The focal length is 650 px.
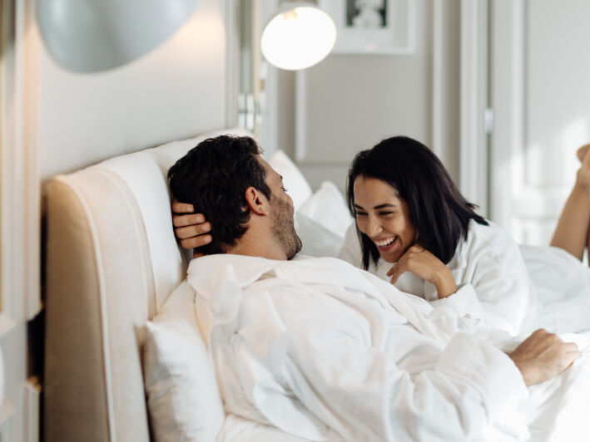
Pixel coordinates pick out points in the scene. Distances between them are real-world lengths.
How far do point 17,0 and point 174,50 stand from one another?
0.79 meters

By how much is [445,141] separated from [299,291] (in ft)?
8.09

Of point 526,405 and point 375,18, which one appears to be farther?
point 375,18

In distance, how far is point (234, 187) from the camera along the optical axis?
1172mm

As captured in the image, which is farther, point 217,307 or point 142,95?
point 142,95

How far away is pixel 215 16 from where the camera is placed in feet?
6.52

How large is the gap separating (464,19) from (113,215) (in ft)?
8.98

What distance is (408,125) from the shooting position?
10.7 ft

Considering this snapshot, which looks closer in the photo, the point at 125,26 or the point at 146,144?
the point at 125,26

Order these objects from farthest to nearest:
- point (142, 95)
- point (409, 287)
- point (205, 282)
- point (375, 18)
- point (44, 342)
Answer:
1. point (375, 18)
2. point (409, 287)
3. point (142, 95)
4. point (205, 282)
5. point (44, 342)

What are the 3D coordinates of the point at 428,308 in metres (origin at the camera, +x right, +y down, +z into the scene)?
(0.25, 0.17, 1.22)

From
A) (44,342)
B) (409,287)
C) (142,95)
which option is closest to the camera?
(44,342)

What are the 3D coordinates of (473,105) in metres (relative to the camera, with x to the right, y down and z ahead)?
(0.89, -0.57, 3.17)

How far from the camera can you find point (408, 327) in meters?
1.08

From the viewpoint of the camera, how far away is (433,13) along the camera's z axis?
317 centimetres

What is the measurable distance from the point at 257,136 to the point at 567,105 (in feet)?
5.48

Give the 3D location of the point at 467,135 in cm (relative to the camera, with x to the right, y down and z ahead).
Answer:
(86, -42, 319)

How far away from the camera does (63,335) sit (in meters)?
0.78

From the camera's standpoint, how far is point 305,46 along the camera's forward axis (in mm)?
1943

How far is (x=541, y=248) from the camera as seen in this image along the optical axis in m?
1.90

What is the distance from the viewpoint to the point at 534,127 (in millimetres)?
3192

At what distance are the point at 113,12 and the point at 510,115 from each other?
8.93ft

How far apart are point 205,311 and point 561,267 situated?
3.96 ft
